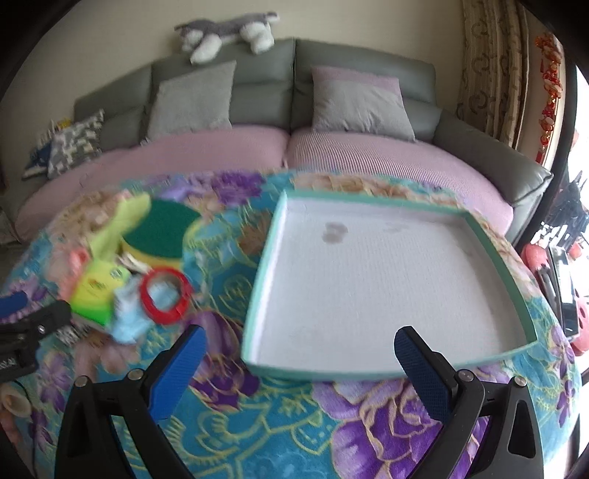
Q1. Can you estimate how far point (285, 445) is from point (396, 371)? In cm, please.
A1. ~9 cm

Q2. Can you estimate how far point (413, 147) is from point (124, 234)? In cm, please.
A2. ~83 cm

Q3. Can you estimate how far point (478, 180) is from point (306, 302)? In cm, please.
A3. ~74 cm

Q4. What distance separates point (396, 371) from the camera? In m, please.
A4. ~0.13 m

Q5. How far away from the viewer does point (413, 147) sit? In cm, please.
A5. ~64 cm

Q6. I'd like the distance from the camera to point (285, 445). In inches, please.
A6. ~5 in

